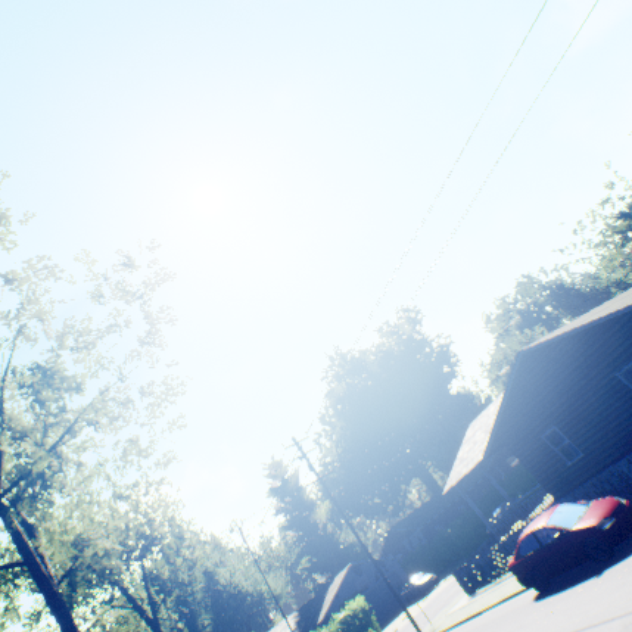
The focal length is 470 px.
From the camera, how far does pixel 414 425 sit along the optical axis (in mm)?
71448

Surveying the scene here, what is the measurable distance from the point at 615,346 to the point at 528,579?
31.5 feet

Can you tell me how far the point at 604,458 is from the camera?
72.6ft

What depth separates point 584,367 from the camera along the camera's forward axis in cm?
2162

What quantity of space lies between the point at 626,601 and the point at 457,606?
17.2 meters

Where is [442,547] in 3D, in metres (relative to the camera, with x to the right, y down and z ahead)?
(13.11, 24.35, 53.94)

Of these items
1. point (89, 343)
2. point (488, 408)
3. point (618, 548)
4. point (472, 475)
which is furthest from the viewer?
point (472, 475)

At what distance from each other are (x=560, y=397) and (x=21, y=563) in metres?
23.3

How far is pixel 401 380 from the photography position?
254 feet

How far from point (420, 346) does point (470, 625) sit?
5719cm

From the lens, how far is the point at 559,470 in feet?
78.5

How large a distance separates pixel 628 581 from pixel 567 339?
11118 millimetres

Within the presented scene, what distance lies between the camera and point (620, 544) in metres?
15.9

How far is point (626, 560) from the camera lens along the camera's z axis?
46.4 ft

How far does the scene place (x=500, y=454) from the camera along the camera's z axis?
68.2 metres

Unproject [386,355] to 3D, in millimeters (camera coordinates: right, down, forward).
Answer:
(11438, 6395, 81496)

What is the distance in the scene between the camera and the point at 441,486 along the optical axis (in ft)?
266

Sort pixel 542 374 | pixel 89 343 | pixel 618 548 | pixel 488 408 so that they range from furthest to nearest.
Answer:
pixel 488 408, pixel 542 374, pixel 89 343, pixel 618 548

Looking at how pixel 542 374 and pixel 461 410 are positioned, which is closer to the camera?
pixel 542 374

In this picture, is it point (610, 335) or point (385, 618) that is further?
point (385, 618)

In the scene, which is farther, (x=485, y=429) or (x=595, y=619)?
(x=485, y=429)

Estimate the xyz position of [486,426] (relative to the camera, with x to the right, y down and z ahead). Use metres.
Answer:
(9.86, 6.36, 29.35)

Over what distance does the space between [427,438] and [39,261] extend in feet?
217
